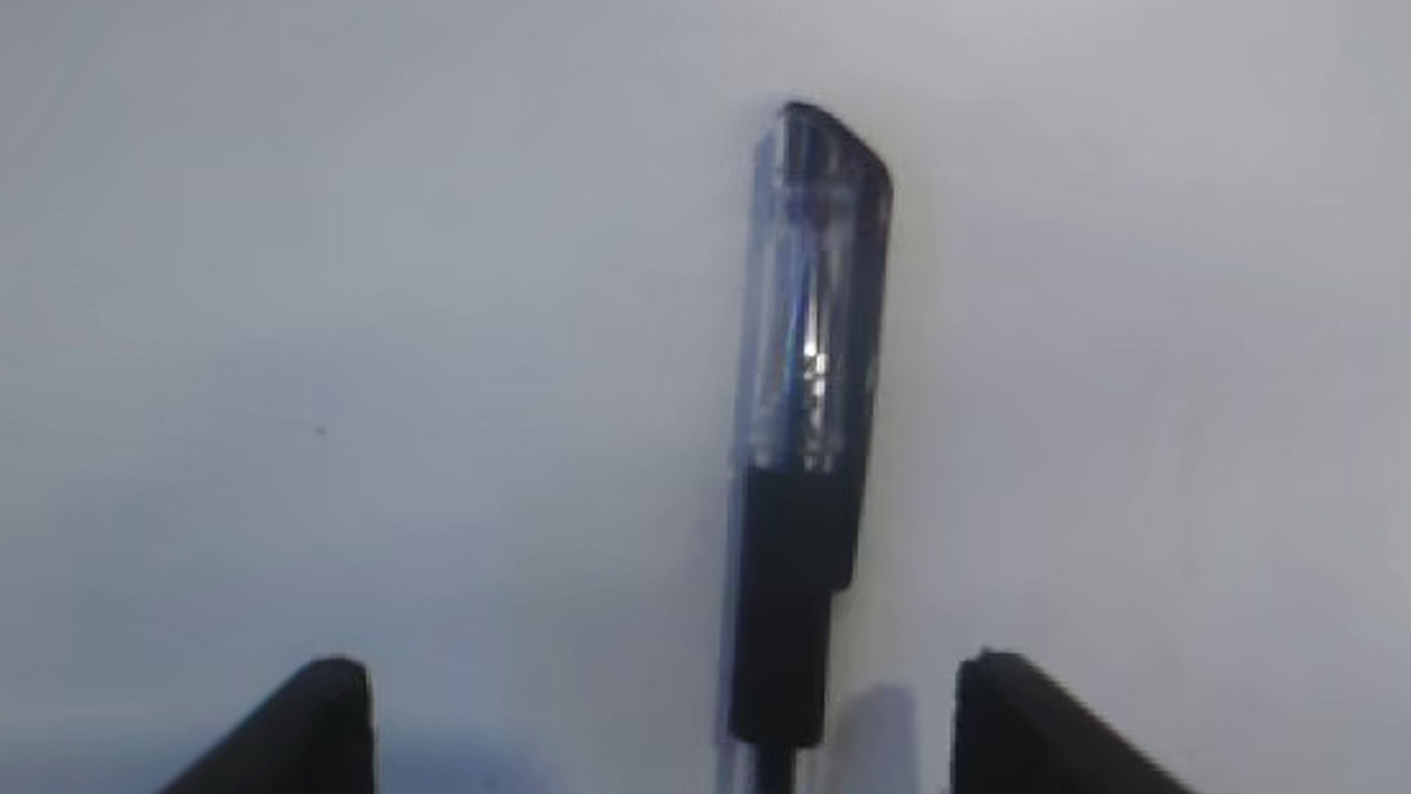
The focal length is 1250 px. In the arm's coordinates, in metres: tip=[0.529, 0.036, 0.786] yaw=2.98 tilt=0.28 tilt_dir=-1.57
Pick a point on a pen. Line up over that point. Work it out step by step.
Pen: pixel (790, 610)
Where the gripper would land: (670, 684)
Offset right in the picture ~ 0.013 m
Offset up in the picture ~ 0.009 m
Picture right, in the arm's axes = (cos(yaw), sin(yaw)) = (cos(2.98), sin(2.98)) = (-0.987, 0.161)
Picture up, in the arm's axes = (-sin(yaw), cos(yaw)) = (-0.161, -0.987)
Move = offset right * picture right + offset up * picture up = 0.013 * (-0.987, 0.161) + 0.009 * (-0.161, -0.987) = (-0.014, -0.007) m
New position = tip + move = (0.529, 0.036) + (-0.014, -0.007) = (0.515, 0.029) m
Length of the move = sqrt((-0.014)**2 + (-0.007)**2) = 0.016 m
Lined up to begin with (within 0.02 m)? 0.016 < 0.02, so yes
